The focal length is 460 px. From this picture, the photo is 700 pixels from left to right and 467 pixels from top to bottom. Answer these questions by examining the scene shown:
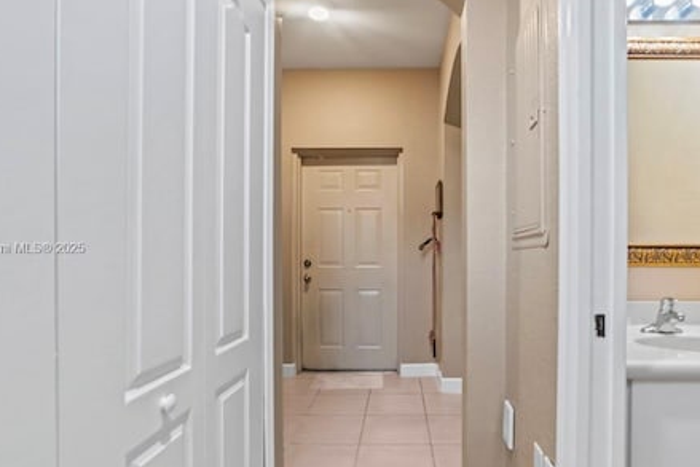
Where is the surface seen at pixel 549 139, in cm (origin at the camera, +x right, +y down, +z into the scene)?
(60, -28, 132)

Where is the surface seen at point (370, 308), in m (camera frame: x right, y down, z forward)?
(0.23, 0.75, 4.52)

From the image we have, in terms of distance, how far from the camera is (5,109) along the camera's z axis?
2.17ft

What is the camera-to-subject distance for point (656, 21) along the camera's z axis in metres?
1.69

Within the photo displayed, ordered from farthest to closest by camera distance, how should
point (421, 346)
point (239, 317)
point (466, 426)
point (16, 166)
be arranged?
point (421, 346) → point (466, 426) → point (239, 317) → point (16, 166)

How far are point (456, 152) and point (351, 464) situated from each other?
8.52 feet

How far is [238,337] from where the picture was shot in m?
1.59

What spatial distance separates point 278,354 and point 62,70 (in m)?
1.52

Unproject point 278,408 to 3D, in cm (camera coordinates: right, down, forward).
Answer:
(-30, 77, 202)

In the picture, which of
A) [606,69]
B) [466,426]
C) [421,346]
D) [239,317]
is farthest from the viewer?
[421,346]

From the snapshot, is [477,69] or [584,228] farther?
[477,69]

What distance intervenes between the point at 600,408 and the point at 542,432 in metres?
0.37

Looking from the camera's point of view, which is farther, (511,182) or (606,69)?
(511,182)

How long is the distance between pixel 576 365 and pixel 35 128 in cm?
116

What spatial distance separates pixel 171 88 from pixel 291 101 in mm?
3354

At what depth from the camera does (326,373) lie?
4451mm

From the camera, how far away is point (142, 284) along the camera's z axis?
3.26ft

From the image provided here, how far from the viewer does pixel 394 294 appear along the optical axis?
4.48 metres

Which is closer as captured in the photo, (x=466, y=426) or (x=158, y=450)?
(x=158, y=450)

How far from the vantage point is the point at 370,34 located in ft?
12.1

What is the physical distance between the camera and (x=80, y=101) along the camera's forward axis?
0.82m

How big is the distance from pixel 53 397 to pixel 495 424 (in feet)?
5.49

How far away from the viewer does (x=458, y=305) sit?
12.5ft
